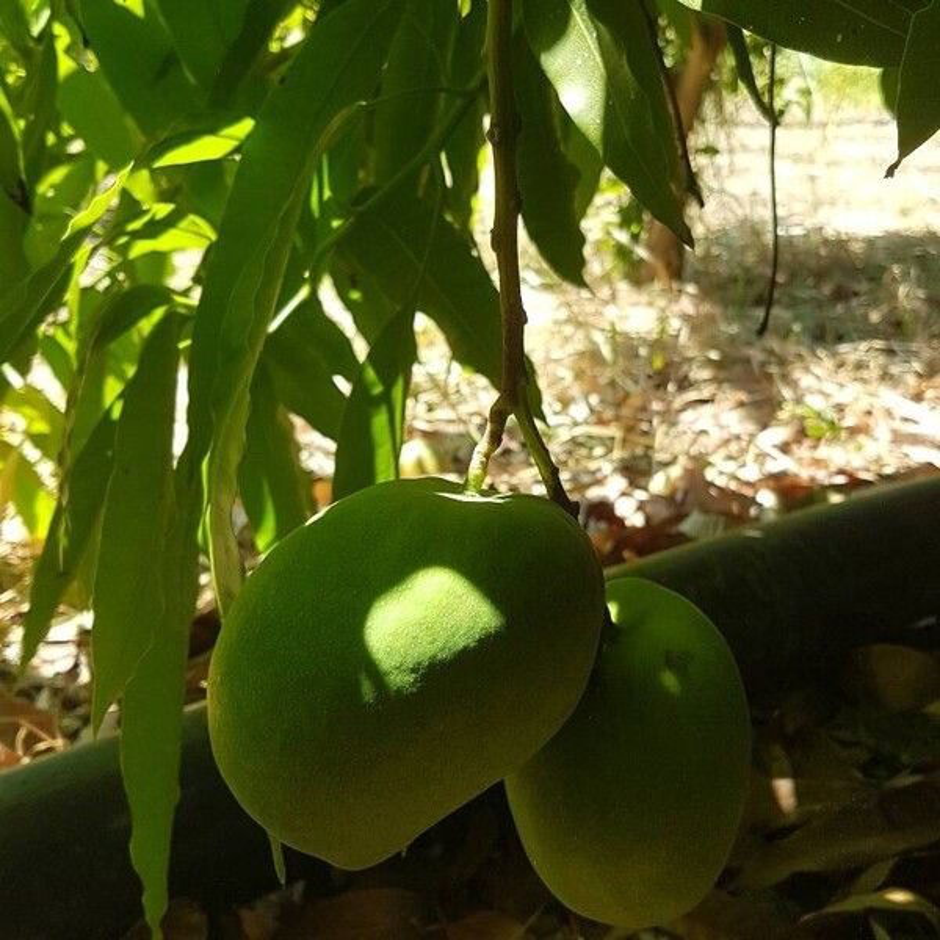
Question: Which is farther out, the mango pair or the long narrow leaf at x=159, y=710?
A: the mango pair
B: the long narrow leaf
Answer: B

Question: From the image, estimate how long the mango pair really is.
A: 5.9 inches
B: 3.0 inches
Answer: A

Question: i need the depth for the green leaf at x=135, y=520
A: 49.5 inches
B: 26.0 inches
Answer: B

